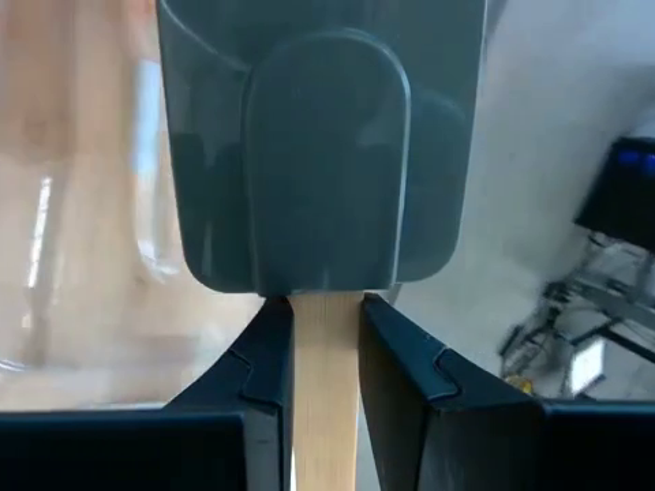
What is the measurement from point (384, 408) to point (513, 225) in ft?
6.993

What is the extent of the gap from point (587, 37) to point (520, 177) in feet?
1.927

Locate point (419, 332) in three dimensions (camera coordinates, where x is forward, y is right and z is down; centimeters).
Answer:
(8.7, 1.7, 1.7)

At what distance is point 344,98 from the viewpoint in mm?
83

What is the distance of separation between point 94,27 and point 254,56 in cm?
11.2

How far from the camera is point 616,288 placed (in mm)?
2663

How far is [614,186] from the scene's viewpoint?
2210 mm

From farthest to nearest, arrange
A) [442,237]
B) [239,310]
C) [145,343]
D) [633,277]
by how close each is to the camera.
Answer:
[633,277], [239,310], [145,343], [442,237]

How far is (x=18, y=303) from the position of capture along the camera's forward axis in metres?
0.173

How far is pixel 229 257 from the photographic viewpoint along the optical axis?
0.303 feet

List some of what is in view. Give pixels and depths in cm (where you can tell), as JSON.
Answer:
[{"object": "grey-green blade", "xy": [322, 137], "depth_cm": 8.5}, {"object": "wooden handle", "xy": [315, 396]}]

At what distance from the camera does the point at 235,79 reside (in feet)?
0.263

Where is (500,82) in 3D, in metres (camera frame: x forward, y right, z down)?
(1.635, 0.613, -0.584)

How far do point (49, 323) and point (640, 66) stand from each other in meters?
2.614

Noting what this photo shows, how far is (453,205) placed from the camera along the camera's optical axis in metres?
0.098

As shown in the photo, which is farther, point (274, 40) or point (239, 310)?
point (239, 310)

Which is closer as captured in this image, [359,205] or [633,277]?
[359,205]

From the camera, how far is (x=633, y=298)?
2.504m
